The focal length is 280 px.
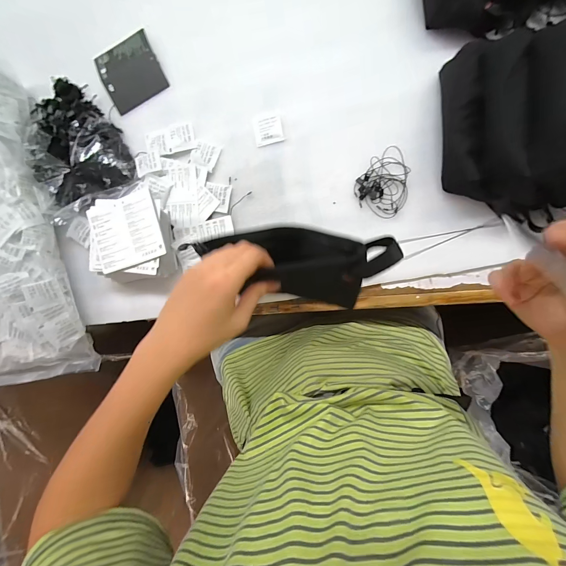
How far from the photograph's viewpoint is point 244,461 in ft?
0.976

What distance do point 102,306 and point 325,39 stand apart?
522 mm

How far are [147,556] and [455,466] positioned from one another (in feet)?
0.835

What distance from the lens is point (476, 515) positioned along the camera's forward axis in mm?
190

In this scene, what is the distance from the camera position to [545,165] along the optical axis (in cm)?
30.4

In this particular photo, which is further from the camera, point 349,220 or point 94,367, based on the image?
point 94,367

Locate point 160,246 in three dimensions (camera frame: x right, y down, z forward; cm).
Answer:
(-16.1, -4.7, 37.2)

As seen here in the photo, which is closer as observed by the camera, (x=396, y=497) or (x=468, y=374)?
(x=396, y=497)

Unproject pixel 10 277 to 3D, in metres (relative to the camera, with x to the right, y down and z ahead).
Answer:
(-0.373, -0.008, 0.387)

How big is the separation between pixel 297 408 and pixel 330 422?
3.7 cm

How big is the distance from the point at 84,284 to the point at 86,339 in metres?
0.087

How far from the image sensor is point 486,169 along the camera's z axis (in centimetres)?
32.1

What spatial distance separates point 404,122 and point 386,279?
0.212 metres

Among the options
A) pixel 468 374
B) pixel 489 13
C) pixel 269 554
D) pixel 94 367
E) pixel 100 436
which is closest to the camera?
pixel 269 554

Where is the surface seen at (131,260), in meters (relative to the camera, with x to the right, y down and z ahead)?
(-0.210, -0.031, 0.391)

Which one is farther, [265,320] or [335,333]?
[265,320]

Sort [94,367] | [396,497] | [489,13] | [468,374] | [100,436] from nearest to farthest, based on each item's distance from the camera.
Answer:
[396,497], [100,436], [489,13], [94,367], [468,374]

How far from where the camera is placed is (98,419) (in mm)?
264

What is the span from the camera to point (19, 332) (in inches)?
15.76

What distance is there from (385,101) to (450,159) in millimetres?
125

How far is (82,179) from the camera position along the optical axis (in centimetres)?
40.8

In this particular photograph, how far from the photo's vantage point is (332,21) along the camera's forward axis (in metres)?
0.412

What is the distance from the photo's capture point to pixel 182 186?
1.367 feet
